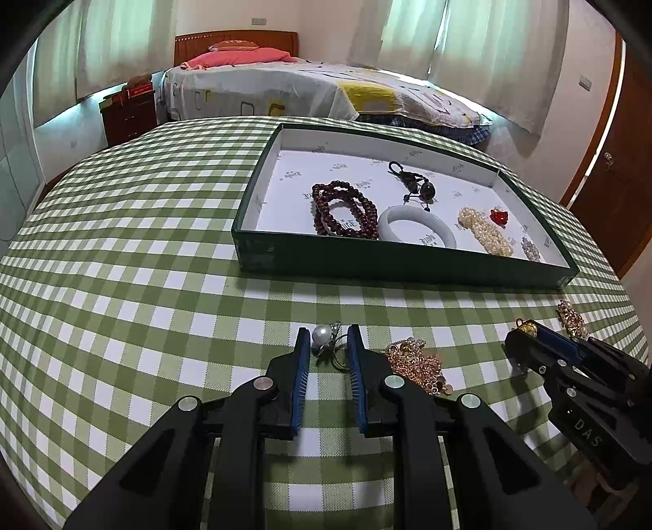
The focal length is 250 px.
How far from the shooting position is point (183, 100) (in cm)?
106.9

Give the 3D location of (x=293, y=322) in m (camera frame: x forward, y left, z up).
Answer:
(0.137, 0.020, -0.028)

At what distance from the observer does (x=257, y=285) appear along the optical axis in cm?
15.0

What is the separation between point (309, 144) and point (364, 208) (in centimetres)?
14.5

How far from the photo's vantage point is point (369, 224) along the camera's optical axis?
0.189m

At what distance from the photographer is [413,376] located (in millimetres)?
119

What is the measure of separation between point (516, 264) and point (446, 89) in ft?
6.007

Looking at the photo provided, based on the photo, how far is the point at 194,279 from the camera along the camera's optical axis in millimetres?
146

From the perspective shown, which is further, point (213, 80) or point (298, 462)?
point (213, 80)

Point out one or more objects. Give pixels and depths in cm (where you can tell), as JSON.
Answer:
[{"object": "green tray", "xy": [399, 265], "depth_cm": 15.2}, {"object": "dark bead bracelet", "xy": [342, 210]}, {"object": "pearl ring", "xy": [322, 336]}, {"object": "white bangle", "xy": [416, 226]}]

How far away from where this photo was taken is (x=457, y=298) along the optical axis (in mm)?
165

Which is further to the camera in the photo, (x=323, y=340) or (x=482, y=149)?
(x=482, y=149)

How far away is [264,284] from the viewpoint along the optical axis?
0.151 m

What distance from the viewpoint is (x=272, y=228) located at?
0.182 metres

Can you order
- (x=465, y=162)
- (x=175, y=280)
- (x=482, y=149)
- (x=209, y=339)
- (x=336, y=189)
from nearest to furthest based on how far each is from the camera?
(x=209, y=339), (x=175, y=280), (x=336, y=189), (x=465, y=162), (x=482, y=149)

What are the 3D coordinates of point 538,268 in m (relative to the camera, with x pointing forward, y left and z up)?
(0.158, -0.178, 0.004)

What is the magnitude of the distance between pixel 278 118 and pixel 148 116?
1.801m

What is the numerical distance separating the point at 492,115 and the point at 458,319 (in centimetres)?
185.3
